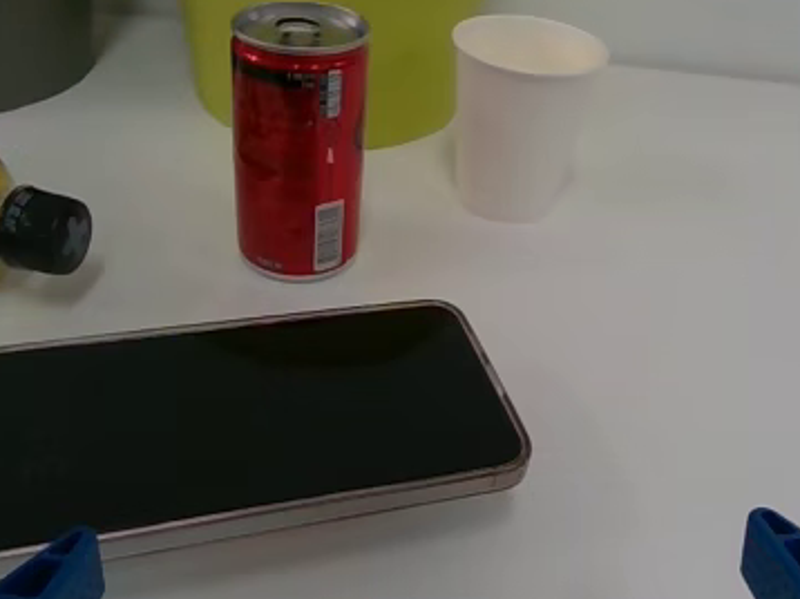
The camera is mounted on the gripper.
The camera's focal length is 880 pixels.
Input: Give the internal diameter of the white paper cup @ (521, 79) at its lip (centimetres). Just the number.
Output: 6.3
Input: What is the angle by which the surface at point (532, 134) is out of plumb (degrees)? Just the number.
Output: 9
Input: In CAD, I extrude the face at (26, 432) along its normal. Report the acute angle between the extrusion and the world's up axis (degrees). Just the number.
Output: 4
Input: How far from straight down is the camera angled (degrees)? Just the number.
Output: 53
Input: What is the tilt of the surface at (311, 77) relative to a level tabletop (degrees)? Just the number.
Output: 89
